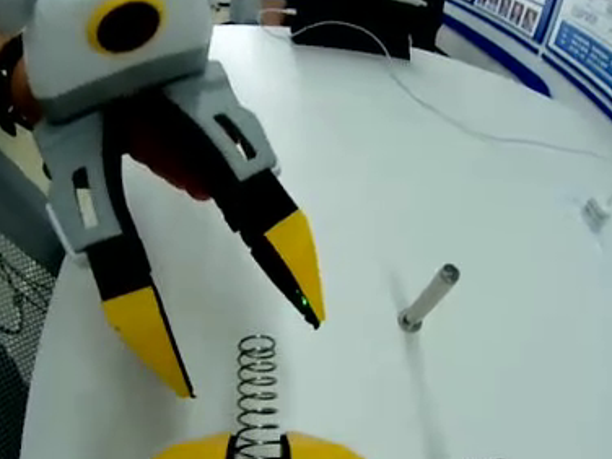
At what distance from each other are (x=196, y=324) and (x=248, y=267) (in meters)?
0.05

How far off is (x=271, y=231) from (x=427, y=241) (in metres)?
0.17

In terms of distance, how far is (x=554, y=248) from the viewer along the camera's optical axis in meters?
0.30

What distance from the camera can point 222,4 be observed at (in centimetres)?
342.4

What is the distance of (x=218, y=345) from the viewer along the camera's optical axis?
0.603 ft

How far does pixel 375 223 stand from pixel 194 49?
19.1 cm

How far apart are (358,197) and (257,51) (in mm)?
366

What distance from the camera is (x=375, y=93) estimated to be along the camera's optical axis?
44.7 cm

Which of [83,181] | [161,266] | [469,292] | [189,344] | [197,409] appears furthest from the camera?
[469,292]

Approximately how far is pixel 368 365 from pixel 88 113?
19.8 cm

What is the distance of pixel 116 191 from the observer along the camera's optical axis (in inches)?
4.87

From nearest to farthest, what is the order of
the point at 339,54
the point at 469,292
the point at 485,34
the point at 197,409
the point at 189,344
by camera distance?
1. the point at 197,409
2. the point at 189,344
3. the point at 469,292
4. the point at 339,54
5. the point at 485,34

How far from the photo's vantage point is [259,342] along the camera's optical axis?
0.19 meters

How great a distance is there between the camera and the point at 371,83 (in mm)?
473

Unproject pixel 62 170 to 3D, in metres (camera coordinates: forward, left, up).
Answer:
(0.110, 0.095, 0.027)

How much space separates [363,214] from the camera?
277 millimetres

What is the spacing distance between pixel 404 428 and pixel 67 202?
0.20 meters

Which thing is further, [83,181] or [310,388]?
[310,388]

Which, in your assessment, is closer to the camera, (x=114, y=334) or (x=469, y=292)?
(x=114, y=334)

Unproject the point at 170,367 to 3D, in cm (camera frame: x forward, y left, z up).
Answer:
(11.2, 4.9, -5.0)

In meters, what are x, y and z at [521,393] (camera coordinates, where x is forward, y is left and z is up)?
(0.191, -0.161, -0.109)

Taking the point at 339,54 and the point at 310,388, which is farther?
the point at 339,54

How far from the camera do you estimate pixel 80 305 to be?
0.18 meters
